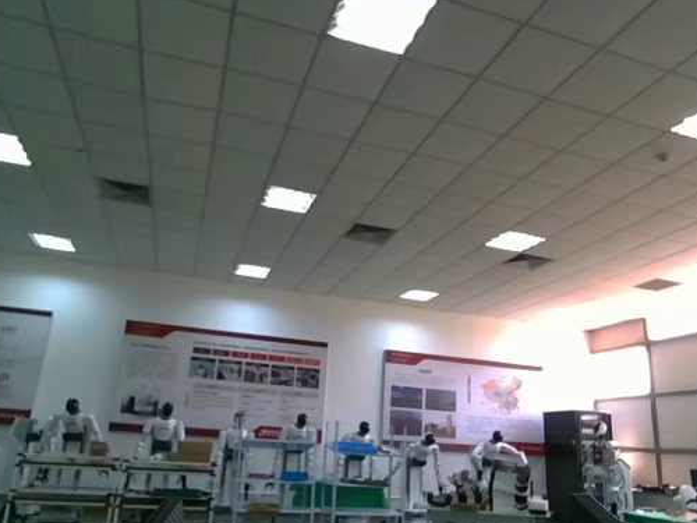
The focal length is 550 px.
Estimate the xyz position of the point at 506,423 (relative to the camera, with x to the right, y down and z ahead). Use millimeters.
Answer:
(2725, 2785, 9249)

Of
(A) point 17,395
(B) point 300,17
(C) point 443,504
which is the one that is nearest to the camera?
(B) point 300,17

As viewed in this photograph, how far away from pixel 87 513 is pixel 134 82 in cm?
530.8

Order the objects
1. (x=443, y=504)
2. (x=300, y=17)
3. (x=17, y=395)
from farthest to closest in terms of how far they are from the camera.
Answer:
(x=17, y=395) > (x=443, y=504) > (x=300, y=17)

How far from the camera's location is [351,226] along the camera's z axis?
6.611 m

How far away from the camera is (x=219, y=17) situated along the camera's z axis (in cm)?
353.4

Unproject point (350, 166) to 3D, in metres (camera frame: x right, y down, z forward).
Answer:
(0.022, -0.899, 5.262)

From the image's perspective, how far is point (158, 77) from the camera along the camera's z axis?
4.141 meters

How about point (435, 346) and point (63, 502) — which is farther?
point (435, 346)

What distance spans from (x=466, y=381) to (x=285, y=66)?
692.7cm

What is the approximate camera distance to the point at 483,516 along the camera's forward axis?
4.733 metres

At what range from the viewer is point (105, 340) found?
317.73 inches

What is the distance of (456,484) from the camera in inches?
198.23

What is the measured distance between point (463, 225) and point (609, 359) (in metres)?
5.244

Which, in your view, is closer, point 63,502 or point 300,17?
point 300,17

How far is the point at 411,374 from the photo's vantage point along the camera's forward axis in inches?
362.37

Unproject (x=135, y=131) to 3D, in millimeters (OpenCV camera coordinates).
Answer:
(-1868, -1137, 4871)

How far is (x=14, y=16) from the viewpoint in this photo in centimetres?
362.2

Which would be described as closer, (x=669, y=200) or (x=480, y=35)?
(x=480, y=35)

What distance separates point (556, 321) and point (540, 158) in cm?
602.4

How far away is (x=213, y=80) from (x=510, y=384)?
7566 millimetres

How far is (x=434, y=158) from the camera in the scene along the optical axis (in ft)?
16.474

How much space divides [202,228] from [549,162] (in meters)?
4.134
